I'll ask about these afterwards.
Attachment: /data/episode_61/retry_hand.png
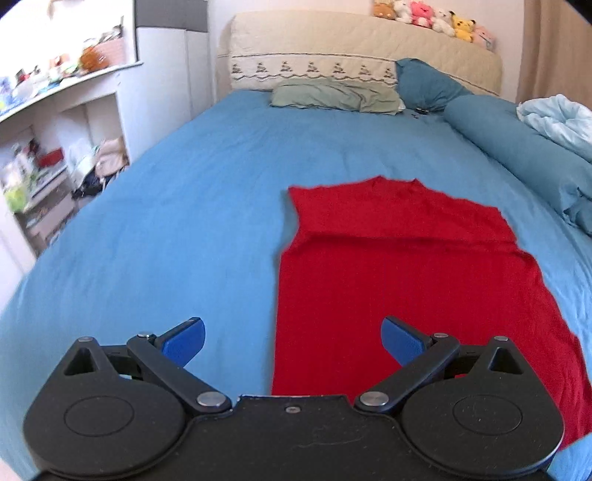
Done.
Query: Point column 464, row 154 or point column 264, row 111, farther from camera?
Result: point column 264, row 111
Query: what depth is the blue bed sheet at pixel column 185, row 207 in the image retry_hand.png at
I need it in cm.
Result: 45.6 cm
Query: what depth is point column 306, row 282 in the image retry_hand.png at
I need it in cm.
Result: 32.9 cm
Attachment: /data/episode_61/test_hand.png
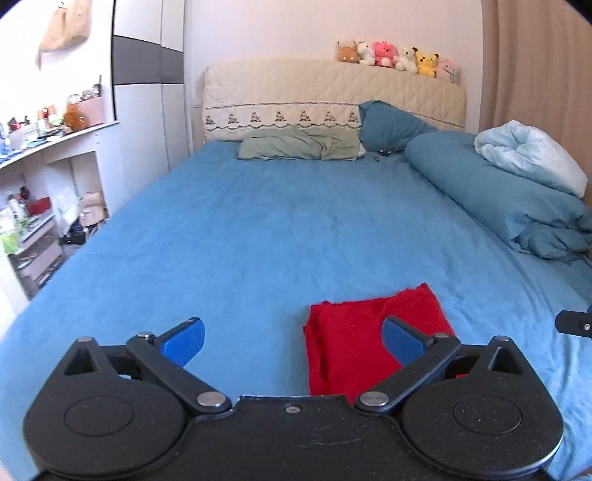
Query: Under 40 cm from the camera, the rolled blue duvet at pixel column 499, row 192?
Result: no
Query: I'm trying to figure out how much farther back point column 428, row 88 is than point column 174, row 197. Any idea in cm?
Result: 56.7 cm
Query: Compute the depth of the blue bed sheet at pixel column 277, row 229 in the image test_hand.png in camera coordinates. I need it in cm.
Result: 67.1 cm
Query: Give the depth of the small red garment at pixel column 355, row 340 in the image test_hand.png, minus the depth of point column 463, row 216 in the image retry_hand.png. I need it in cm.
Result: -8.7 cm
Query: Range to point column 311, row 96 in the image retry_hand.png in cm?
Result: 111.5 cm
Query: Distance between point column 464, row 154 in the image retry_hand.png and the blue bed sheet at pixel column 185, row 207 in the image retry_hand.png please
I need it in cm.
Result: 88.2 cm
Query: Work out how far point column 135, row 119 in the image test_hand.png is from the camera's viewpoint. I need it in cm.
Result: 102.5 cm
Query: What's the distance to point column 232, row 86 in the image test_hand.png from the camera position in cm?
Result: 147.0 cm
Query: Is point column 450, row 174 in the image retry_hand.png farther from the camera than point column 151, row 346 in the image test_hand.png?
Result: yes
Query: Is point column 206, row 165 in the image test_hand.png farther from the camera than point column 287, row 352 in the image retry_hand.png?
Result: yes
